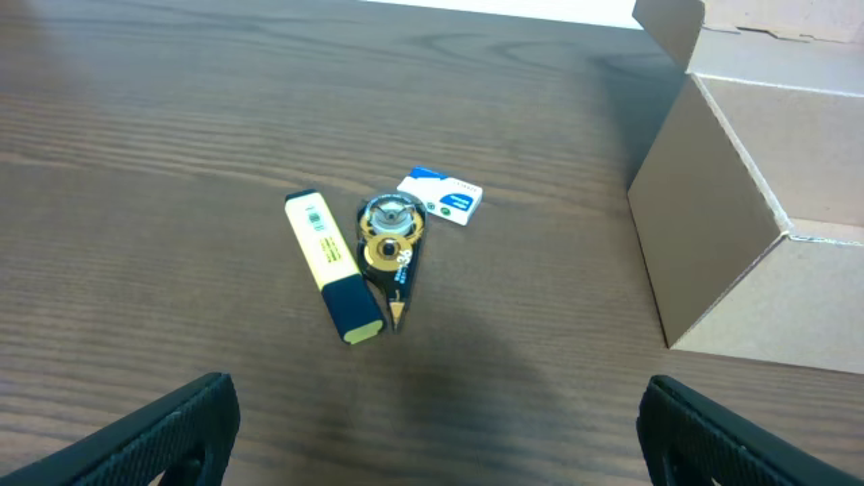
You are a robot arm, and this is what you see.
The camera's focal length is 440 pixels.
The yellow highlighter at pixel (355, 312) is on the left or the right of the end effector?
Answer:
Left.
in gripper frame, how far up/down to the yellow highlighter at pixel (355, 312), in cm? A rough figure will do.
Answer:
Down by 6 centimetres.
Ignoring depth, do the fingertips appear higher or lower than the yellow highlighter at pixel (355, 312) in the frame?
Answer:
Lower.
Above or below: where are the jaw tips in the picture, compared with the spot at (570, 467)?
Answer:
Above.
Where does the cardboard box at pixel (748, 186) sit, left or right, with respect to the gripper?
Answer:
Right.
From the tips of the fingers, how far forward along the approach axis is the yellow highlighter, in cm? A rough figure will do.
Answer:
12 centimetres.
